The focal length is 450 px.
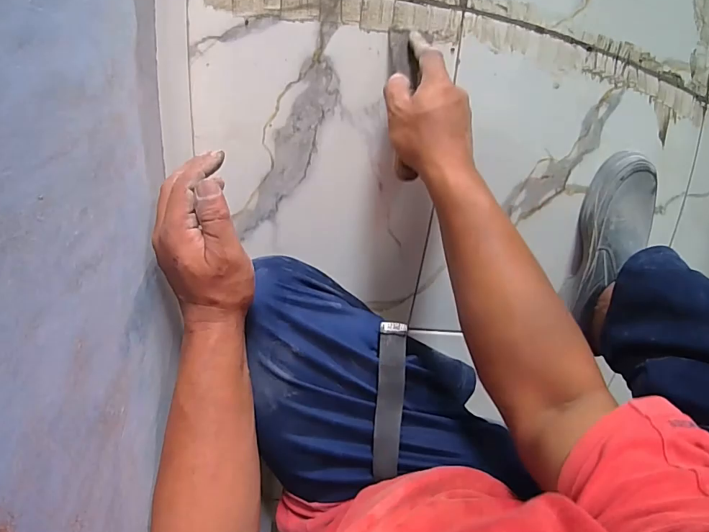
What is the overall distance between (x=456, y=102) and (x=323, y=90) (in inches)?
5.59

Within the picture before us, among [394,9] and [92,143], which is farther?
[394,9]

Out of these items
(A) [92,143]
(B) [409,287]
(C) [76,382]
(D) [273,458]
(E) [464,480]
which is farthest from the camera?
(B) [409,287]

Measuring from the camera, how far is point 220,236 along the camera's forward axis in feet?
1.012

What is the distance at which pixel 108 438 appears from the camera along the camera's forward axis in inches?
9.51

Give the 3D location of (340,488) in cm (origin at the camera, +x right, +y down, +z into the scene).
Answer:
(-1.2, 22.1, 40.3)

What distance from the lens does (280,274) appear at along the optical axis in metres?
0.384

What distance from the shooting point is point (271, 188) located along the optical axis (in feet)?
1.579

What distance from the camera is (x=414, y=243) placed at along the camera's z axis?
20.70 inches

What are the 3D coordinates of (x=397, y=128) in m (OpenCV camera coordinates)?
(0.039, -0.123, 0.384)

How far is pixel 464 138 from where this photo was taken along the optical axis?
376 millimetres

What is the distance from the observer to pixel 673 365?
0.297 metres

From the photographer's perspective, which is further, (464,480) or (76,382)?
(464,480)

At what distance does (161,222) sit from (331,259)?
0.240 m

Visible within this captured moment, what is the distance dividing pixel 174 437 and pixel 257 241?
262 millimetres

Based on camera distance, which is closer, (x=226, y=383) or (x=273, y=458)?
(x=226, y=383)

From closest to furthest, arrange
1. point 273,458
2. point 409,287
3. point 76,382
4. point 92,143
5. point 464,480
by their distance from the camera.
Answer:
point 76,382, point 92,143, point 464,480, point 273,458, point 409,287

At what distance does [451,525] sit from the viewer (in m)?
0.250

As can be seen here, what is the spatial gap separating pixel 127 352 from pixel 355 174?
30.1 centimetres

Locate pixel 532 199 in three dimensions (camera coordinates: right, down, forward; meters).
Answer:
(0.218, -0.083, 0.510)

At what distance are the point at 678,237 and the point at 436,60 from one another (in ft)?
1.578

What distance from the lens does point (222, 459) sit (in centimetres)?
29.6

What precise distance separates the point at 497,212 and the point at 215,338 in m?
0.246
